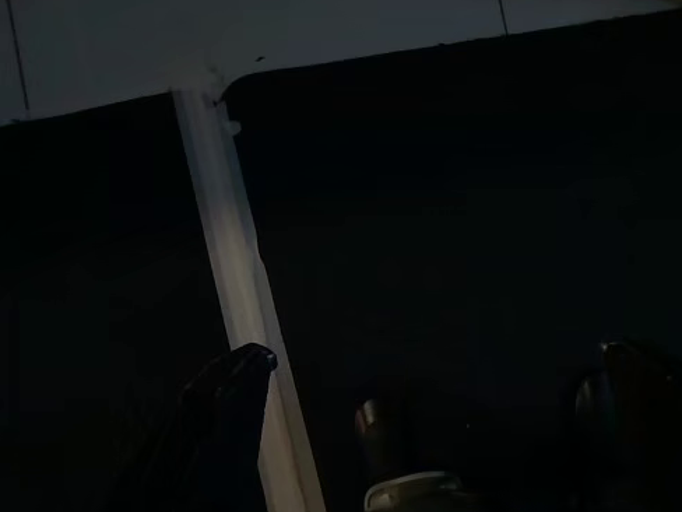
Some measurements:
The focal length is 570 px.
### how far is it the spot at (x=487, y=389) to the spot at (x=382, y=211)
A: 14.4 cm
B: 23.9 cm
B

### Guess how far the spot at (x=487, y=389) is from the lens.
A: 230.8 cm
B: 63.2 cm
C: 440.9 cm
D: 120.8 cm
B

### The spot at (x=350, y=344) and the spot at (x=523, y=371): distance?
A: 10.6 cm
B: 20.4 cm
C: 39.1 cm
B

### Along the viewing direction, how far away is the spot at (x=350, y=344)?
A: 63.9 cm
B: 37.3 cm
A

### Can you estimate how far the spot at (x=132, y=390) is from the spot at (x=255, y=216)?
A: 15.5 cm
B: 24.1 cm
B

